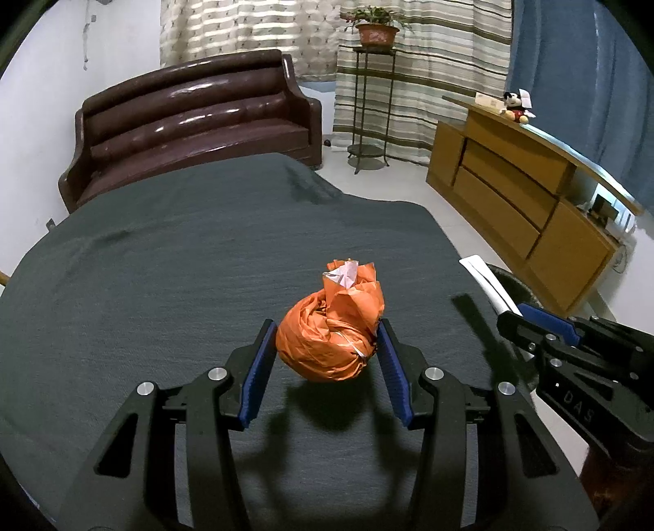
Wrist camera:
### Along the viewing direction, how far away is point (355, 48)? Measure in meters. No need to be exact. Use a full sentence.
In camera coordinates, point (355, 48) has a depth of 1.2m.

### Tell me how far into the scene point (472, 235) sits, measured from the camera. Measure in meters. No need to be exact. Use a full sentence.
The camera depth at point (472, 235) is 1.3m.

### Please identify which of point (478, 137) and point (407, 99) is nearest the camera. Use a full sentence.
Comparing how far point (478, 137) and point (407, 99) are from the camera, the nearer is point (478, 137).

